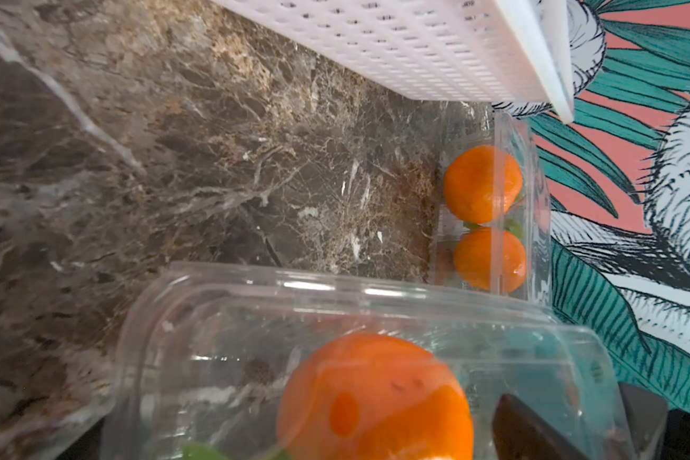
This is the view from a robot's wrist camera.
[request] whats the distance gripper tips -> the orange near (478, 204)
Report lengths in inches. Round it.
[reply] 10
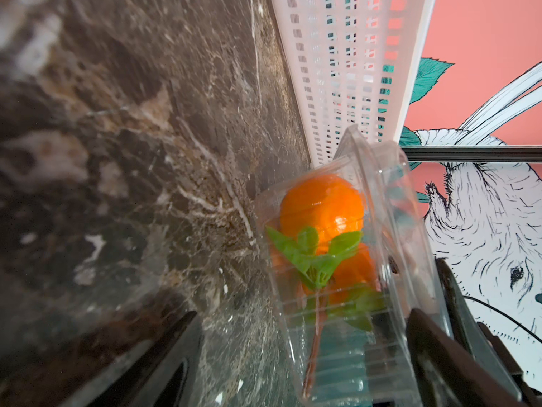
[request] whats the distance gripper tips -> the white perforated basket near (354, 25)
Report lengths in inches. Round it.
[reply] 7
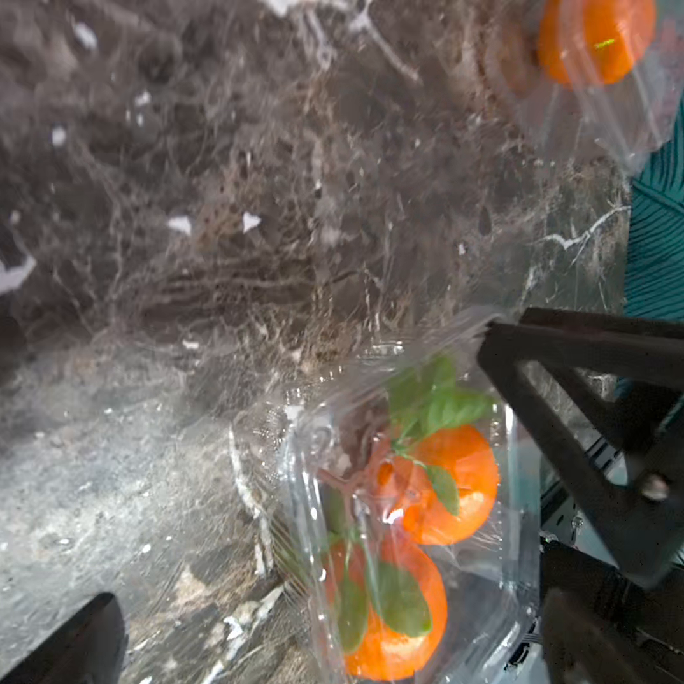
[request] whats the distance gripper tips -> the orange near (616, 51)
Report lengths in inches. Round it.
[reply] 12
